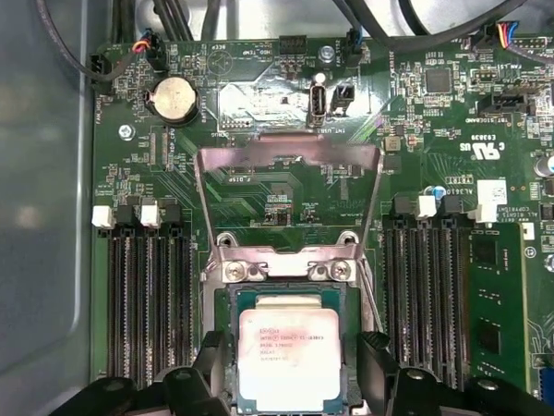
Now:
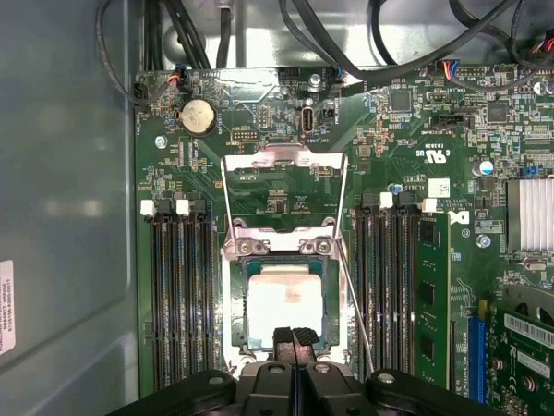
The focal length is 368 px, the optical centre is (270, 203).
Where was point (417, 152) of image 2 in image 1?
[462, 146]
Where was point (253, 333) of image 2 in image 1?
[244, 390]
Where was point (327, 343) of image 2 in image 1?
[347, 404]
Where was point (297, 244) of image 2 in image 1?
[305, 267]
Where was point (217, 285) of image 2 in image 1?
[197, 322]
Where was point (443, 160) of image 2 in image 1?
[496, 156]
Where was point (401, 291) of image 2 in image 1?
[447, 332]
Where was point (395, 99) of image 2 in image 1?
[431, 78]
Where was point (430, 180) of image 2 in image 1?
[480, 182]
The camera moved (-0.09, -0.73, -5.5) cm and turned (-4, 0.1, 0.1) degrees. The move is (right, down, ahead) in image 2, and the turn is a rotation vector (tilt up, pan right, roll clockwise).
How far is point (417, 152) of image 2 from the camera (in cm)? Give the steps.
Match in image 1: (462, 146)
Lens distortion: small
Corrected for the turn = (462, 146) rotated by (4, -0.1, -0.1) degrees = (464, 119)
Disparity in x = 464 - 417 = 47 px
Pixels from centre = 464 - 270 = 194 px
Depth = (focal length × move right - pixels from centre × move ahead) / disparity = (368 × (-0.09) - 194 × (-5.5)) / 47 = (-33.12 - (-1067)) / 47 = 1033.88 / 47 = 22.0 cm
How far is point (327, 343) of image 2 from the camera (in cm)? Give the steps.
Match in image 1: (347, 404)
Lens distortion: small
Corrected for the turn = (347, 404) rotated by (4, -0.1, -0.1) degrees = (344, 372)
Disparity in y = 372 - 343 = 29 px
Pixels from centre = 372 - 203 = 169 px
Depth = (focal length × move down - pixels from centre × move ahead) / disparity = (368 × (-0.73) - 169 × (-5.5)) / 29 = (-268.64 - (-929.5)) / 29 = 660.86 / 29 = 22.8 cm
